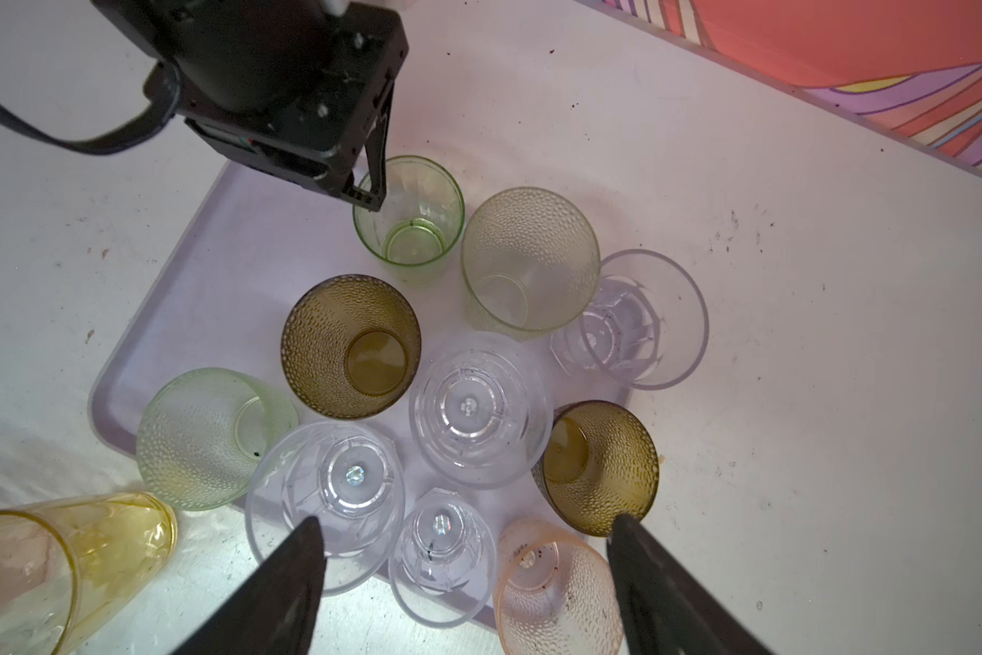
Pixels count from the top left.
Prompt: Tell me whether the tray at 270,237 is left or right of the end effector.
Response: Left

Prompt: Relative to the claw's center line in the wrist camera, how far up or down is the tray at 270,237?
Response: Up 12 mm

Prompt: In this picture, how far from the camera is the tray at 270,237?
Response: 313 mm

